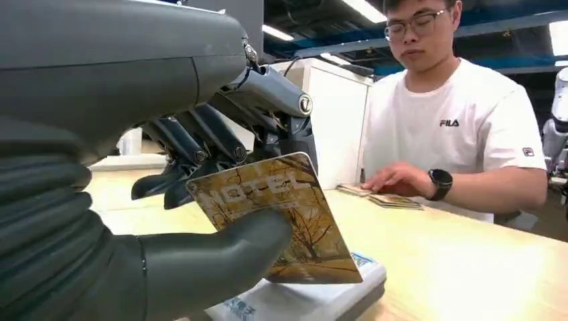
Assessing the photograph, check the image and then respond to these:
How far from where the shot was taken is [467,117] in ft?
1.97

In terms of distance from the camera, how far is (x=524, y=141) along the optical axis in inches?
20.97

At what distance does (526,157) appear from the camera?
524 mm
